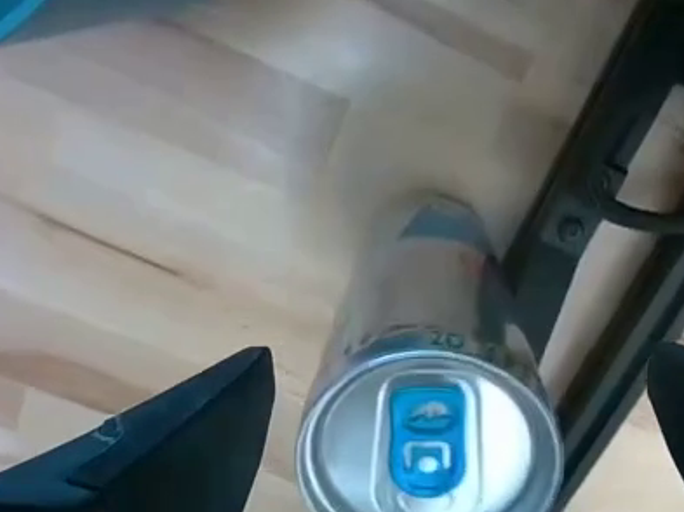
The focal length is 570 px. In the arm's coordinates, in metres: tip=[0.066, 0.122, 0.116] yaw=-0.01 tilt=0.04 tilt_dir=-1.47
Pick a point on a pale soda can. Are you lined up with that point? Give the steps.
Pale soda can: at (429, 425)
Where the gripper would land: (475, 374)
Gap right in the picture ≈ -0.008 m
Gap up in the picture ≈ -0.008 m
Picture right, in the arm's axes = (cos(yaw), sin(yaw)) = (cos(-0.01), sin(-0.01)) = (1.000, -0.010)
Picture up, in the arm's axes = (-sin(yaw), cos(yaw)) = (0.010, 1.000)
Move = gap right · picture right + gap up · picture up = -0.008 · (1.000, -0.010) + (-0.008) · (0.010, 1.000) = (-0.008, -0.008) m
Goal = tip + move = (0.066, 0.122) + (-0.008, -0.008) = (0.058, 0.114) m
Length of the move = √((-0.008)² + (-0.008)²) = 0.011 m
Lined up (within 0.02 m)? 0.011 < 0.02, so yes
